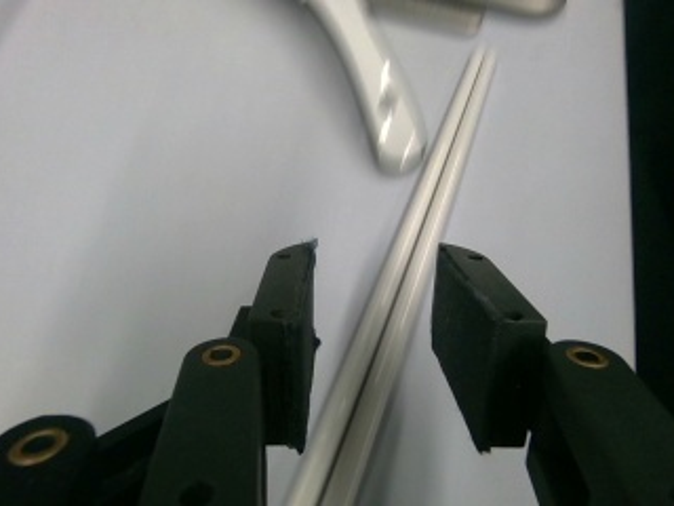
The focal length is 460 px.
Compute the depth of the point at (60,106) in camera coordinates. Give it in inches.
6.4 inches
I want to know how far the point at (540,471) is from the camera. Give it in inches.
2.6 inches
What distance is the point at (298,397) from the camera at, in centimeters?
7.6 centimeters
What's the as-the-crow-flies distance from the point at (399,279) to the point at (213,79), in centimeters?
10.0 centimeters
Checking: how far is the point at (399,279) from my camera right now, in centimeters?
13.6 centimeters
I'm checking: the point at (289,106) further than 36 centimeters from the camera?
No
